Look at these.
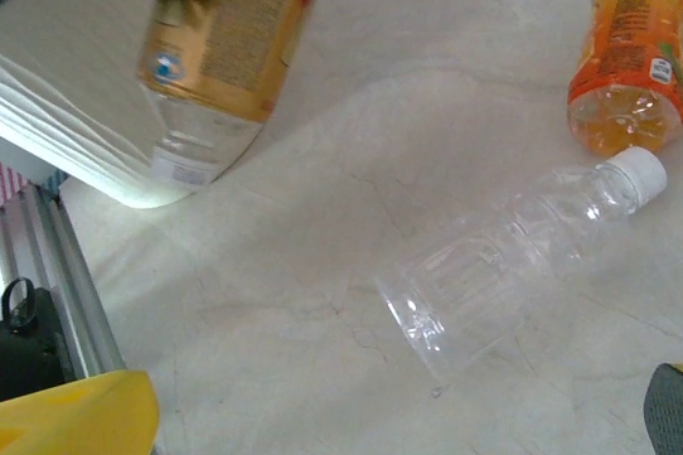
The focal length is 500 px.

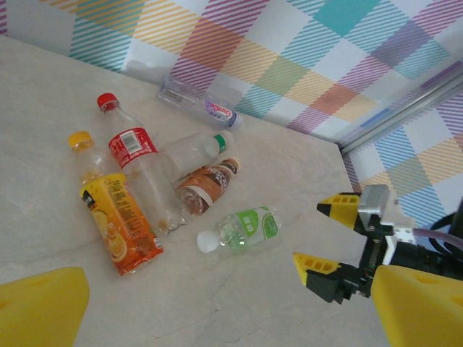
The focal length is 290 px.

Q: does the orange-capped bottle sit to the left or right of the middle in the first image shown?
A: Right.
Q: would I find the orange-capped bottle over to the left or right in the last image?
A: Left.
